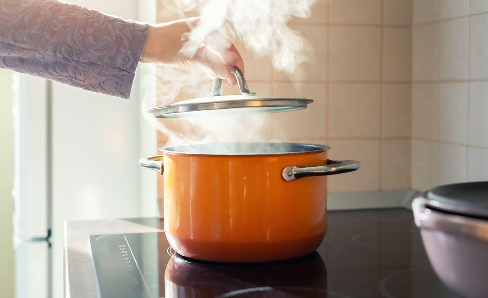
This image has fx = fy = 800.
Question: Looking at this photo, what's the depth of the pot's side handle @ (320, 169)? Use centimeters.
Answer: It's 95.4 centimeters away.

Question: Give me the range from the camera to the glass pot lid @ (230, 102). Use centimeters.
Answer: 95.4 centimeters or so.

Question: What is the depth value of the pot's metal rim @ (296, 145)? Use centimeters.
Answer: Roughly 110.2 centimeters from the viewpoint.

